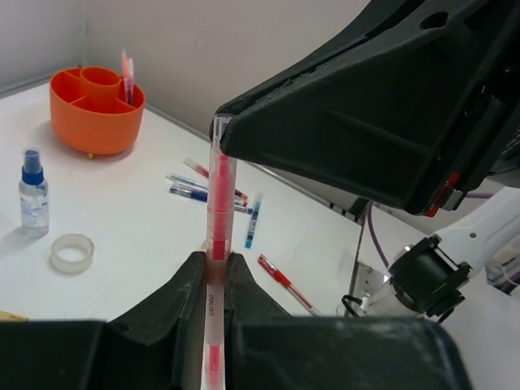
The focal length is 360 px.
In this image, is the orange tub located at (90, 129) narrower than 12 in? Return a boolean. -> true
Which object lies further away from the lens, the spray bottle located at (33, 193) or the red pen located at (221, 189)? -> the spray bottle
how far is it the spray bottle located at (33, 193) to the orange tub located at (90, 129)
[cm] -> about 17.8 cm
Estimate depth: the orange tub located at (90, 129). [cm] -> about 55.4 cm
